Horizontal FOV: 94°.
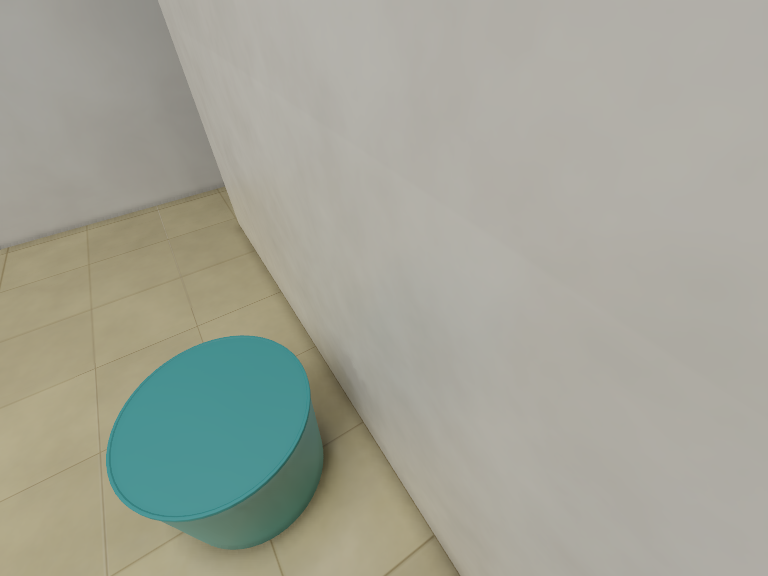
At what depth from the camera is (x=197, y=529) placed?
613 mm

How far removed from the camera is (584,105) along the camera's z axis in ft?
0.545

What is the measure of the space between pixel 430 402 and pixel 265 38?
0.528 m

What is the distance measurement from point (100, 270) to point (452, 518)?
157.4 centimetres

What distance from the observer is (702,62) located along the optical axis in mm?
127

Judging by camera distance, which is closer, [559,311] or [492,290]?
[559,311]

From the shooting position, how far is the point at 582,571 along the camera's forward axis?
1.066ft

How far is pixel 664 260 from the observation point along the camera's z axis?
16.3cm

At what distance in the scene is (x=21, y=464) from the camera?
0.896 meters

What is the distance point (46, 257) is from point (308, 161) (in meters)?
1.649

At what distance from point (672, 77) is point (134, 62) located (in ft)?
6.298

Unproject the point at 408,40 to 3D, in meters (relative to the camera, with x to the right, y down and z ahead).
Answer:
(0.017, -0.170, 0.247)

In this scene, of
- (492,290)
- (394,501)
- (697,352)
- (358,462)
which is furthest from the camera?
(358,462)

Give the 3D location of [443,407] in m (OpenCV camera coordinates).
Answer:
(0.075, 0.150, 0.450)

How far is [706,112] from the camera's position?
131mm

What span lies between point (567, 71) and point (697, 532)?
0.854 feet

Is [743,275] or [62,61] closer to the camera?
[743,275]

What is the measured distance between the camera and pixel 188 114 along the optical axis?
5.427ft

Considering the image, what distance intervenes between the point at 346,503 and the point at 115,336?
946 millimetres

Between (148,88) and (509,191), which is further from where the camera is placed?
(148,88)

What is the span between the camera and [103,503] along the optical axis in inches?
32.55

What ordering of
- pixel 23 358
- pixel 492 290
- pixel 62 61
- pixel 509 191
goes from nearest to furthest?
pixel 509 191, pixel 492 290, pixel 23 358, pixel 62 61

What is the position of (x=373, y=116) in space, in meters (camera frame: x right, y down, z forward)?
(-0.009, -0.154, 0.323)
